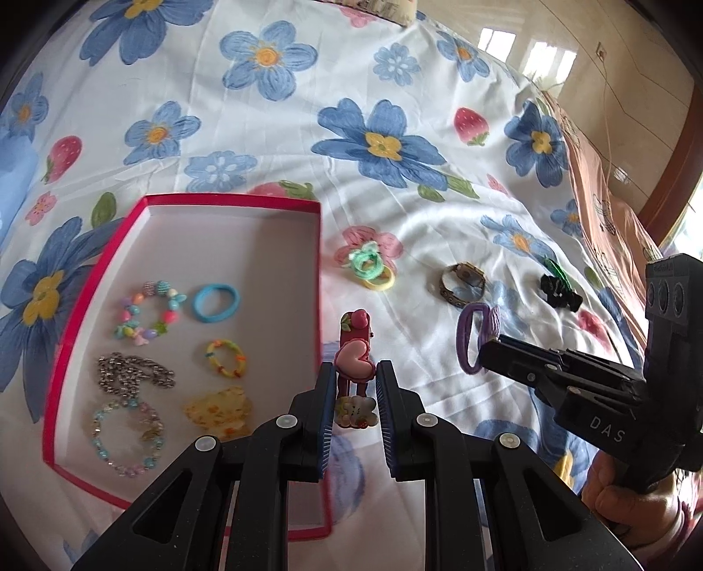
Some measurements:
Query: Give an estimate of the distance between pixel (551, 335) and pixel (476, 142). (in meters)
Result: 0.540
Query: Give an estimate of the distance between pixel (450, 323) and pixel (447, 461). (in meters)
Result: 0.215
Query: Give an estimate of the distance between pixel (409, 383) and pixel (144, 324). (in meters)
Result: 0.223
